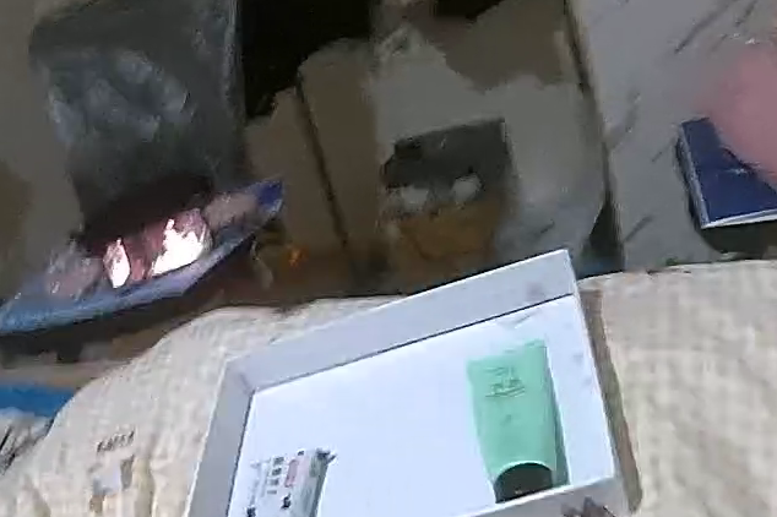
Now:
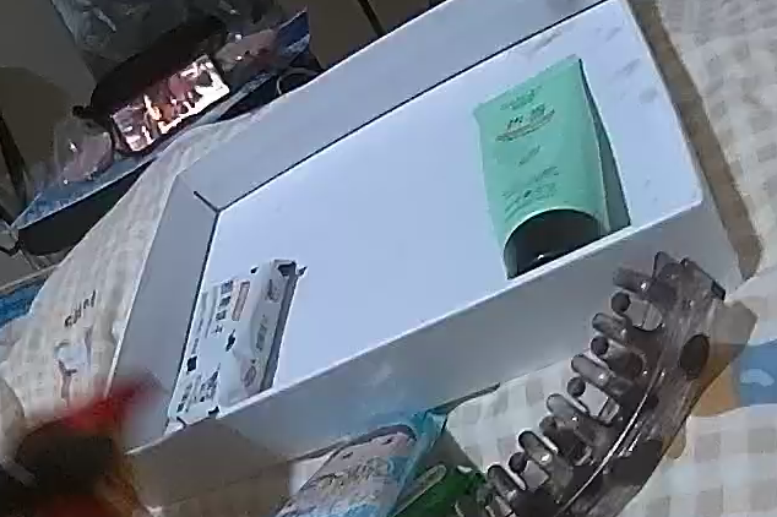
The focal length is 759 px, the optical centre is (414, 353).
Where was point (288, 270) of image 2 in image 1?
[323, 456]
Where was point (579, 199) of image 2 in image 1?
[540, 455]
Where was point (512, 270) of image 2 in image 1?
[498, 497]
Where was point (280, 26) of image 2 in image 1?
[259, 191]
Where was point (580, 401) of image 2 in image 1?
out of view
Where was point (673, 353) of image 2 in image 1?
out of view
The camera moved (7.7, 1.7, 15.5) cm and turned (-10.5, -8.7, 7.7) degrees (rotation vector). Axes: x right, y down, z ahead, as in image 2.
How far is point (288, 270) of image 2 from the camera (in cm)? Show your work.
Match in image 1: (323, 456)
Lens distortion: small
With the camera's turn undone = (323, 456) rotated by (10.5, 8.7, -7.7) degrees = (444, 320)
Parallax in x = 444 - 288 = 156 px
Pixels from centre = 444 - 414 = 30 px
Depth = (focal length * move right - pixels from centre * move ahead) / parallax = (759 * 7.7 - 30 * 15.5) / 156 = (5844.3 - 465) / 156 = 5379.3 / 156 = 34.5 cm
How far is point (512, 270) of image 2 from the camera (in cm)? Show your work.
Match in image 1: (498, 497)
Lens distortion: small
With the camera's turn undone = (498, 497) rotated by (10.5, 8.7, -7.7) degrees = (625, 338)
Parallax in x = 625 - 512 = 113 px
Pixels from centre = 625 - 414 = 211 px
Depth = (focal length * move right - pixels from centre * move ahead) / parallax = (759 * 7.7 - 211 * 15.5) / 113 = (5844.3 - 3270.5) / 113 = 2573.8 / 113 = 22.8 cm
